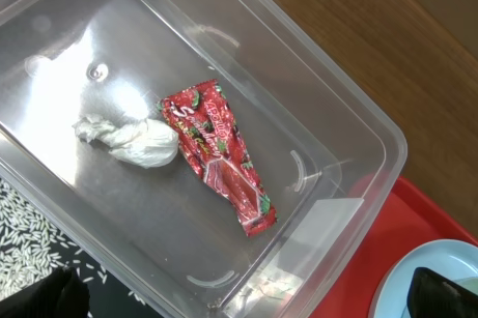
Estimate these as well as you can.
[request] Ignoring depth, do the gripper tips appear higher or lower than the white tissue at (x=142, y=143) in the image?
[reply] lower
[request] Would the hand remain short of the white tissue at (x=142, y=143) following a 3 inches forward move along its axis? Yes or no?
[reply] yes
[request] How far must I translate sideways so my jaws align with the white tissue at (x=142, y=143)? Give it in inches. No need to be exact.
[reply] 3 inches to the left
